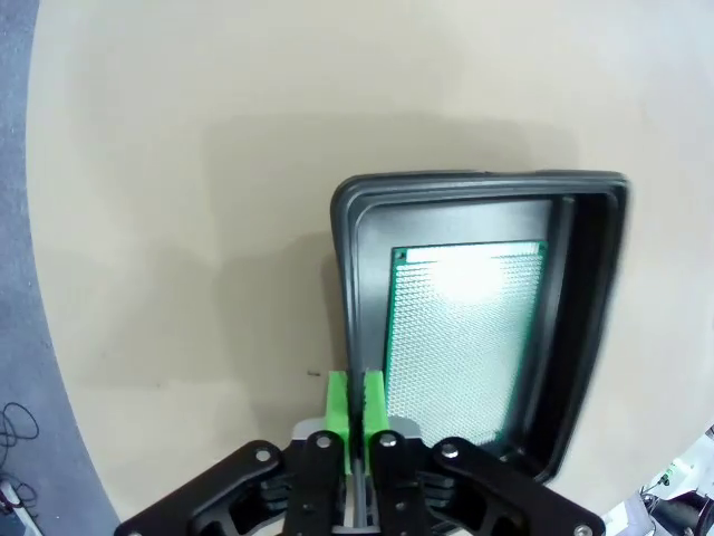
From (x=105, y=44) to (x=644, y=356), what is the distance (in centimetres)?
39.0

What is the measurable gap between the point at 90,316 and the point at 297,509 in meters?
0.112

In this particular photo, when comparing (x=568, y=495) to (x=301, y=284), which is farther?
(x=568, y=495)

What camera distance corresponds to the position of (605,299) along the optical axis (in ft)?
0.504

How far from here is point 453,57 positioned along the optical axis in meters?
0.153

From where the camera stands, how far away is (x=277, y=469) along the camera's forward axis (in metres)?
0.095

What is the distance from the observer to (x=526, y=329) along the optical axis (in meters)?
0.175

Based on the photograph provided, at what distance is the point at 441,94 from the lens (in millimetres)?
156

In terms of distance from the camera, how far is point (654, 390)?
0.945 ft

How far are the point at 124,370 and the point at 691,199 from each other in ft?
1.280

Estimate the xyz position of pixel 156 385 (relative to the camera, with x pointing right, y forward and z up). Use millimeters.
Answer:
(-84, 150, -47)

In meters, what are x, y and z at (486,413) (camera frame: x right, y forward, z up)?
(0.065, 0.187, -0.071)

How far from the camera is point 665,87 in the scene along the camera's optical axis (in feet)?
0.664

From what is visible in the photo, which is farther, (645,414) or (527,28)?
(645,414)

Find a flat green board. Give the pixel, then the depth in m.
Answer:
[463,335], 0.164 m

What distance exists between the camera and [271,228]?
0.149 meters

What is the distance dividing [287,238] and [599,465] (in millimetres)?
337

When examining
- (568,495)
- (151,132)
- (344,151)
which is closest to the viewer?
(151,132)

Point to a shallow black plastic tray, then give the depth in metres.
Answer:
[480, 184], 0.115 metres
